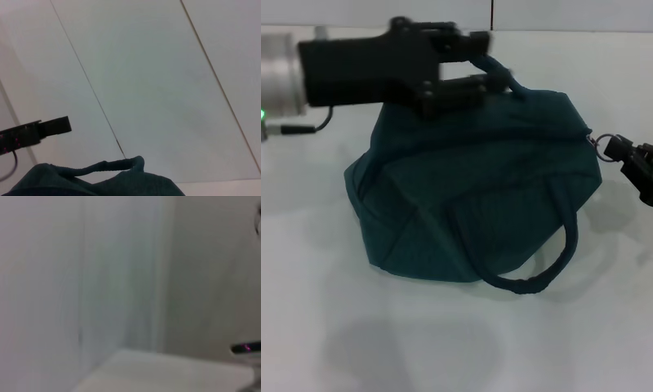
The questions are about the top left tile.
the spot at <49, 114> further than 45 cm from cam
Yes
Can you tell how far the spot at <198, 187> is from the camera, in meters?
Roughly 0.567 m
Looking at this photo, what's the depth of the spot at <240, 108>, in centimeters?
Roughly 45.8 cm
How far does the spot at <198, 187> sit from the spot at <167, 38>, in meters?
Roughly 0.340 m
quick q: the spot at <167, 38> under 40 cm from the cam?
No
